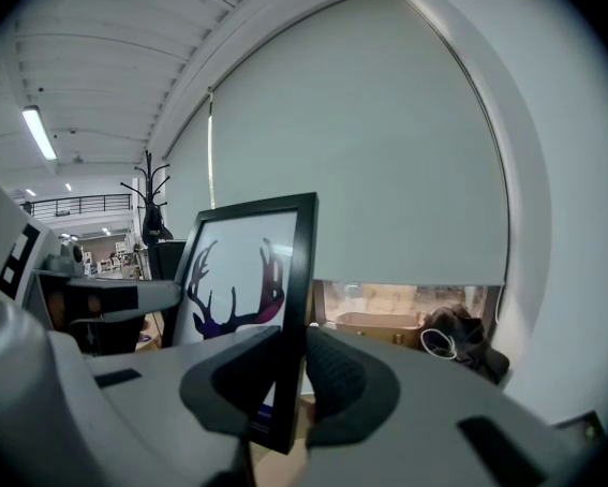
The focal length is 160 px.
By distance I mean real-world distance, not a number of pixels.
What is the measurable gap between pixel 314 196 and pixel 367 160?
0.59 m

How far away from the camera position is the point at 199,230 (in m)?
0.16

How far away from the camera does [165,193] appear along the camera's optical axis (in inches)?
80.96

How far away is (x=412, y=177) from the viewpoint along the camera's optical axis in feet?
1.68

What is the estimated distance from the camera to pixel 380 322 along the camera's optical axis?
56.3cm

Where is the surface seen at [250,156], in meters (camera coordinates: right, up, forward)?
(-0.337, 0.557, 0.919)

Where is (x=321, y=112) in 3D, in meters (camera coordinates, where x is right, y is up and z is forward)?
(0.089, 0.631, 0.649)

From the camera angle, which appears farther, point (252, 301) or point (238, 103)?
point (238, 103)

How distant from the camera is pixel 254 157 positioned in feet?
2.95

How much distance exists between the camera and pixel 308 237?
12.9 centimetres

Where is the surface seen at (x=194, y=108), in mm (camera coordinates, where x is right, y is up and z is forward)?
(-1238, 1551, 1292)

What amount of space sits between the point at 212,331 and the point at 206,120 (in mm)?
1911

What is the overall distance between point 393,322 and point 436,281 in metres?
0.22

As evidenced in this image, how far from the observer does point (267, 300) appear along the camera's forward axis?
120mm

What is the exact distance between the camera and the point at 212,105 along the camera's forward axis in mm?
1144

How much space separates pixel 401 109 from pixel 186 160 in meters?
2.10

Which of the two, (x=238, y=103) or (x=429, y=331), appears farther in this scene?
(x=238, y=103)

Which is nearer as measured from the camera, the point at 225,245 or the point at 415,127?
the point at 225,245

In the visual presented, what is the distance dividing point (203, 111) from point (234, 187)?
3.952 ft

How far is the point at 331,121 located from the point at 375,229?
0.52m

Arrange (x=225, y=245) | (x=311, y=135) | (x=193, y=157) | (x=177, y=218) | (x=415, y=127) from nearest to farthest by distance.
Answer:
(x=225, y=245)
(x=415, y=127)
(x=311, y=135)
(x=193, y=157)
(x=177, y=218)

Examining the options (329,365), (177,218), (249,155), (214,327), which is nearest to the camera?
(329,365)

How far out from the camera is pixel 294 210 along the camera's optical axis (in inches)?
5.47
